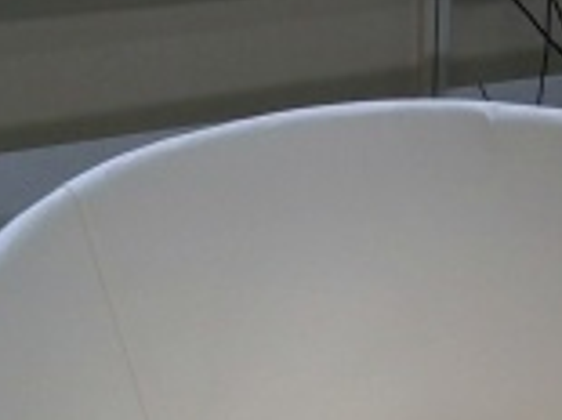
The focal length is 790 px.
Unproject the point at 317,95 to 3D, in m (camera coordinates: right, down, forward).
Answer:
(0.077, -0.231, 1.644)

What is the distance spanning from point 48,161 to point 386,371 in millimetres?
1565

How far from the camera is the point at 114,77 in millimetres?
1511

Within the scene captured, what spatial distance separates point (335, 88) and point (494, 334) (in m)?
1.544

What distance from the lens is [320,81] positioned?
5.364 ft

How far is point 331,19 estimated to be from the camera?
1587 millimetres

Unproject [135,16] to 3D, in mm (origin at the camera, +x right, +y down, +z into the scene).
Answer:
(-259, -346, 1479)

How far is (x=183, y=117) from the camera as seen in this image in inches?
62.30

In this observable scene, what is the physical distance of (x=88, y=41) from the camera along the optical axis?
1.471m

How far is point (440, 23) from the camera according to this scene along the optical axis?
5.337 ft

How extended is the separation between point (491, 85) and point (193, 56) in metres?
0.641

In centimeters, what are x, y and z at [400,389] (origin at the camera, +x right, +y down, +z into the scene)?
(2.2, 3.3, 14.1)

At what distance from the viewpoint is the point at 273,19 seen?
155.3 cm

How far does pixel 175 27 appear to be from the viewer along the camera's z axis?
1.508 meters

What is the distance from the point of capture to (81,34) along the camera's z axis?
1.463m
